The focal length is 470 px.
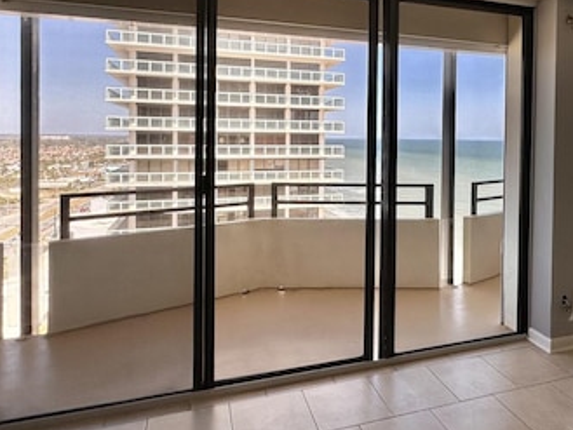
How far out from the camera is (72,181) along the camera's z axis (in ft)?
9.32

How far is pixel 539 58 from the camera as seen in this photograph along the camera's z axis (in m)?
3.01

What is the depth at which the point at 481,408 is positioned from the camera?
264 centimetres

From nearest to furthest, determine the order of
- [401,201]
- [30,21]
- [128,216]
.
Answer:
[30,21] → [128,216] → [401,201]

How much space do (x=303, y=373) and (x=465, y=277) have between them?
2189 mm

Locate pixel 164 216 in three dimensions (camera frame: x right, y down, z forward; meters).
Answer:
(-0.70, -0.02, 3.00)

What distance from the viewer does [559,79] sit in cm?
289

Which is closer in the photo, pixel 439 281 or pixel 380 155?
pixel 380 155

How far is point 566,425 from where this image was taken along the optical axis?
7.97 ft

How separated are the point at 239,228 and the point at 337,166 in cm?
106

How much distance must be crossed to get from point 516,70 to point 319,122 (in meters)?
1.67

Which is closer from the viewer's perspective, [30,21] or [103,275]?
[30,21]

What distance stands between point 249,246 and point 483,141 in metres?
2.30

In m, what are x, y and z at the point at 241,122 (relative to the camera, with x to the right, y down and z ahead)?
(-0.36, -0.80, 4.02)

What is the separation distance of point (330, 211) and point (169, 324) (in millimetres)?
1951

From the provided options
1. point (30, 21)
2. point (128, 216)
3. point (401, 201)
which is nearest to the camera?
point (30, 21)

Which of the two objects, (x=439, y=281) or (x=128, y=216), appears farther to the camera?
(x=439, y=281)

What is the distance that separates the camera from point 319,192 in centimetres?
454

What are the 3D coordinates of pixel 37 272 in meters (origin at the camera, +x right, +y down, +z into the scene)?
(-1.35, 0.28, 2.97)

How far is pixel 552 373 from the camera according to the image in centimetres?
293

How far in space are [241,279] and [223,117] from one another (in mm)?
1626

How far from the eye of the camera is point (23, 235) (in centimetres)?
284

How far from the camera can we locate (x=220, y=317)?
3.99 m
